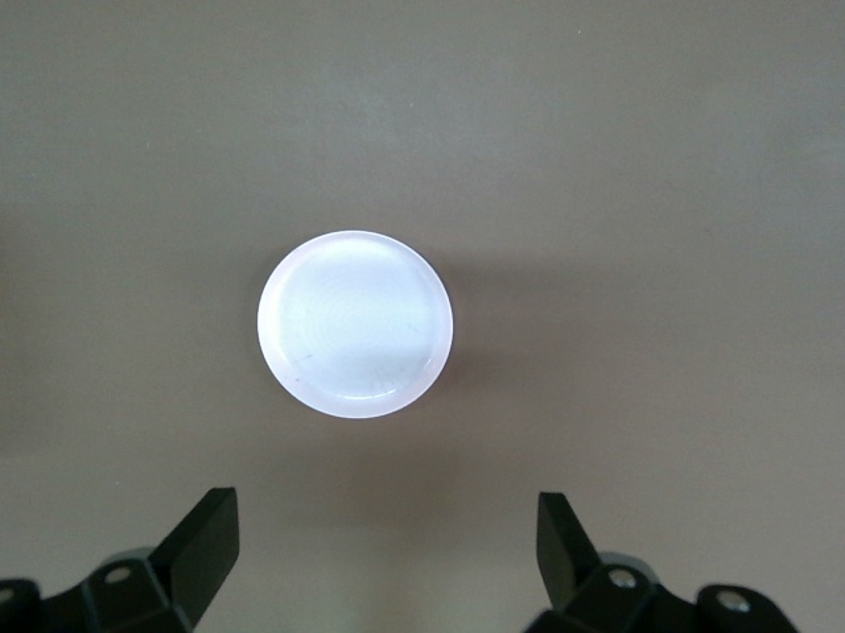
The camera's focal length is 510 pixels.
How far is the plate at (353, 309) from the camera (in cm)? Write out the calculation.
Real size ~ 18.5 cm
Opposite edges: (258, 324), (452, 324)
Apparent size = 452 - 258 = 194 px
Distance from the camera = focal length * real size / apparent size = 510 * 18.5 / 194 = 48.6 cm
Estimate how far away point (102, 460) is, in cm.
53.1
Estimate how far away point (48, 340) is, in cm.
49.9
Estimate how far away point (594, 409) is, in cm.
53.3
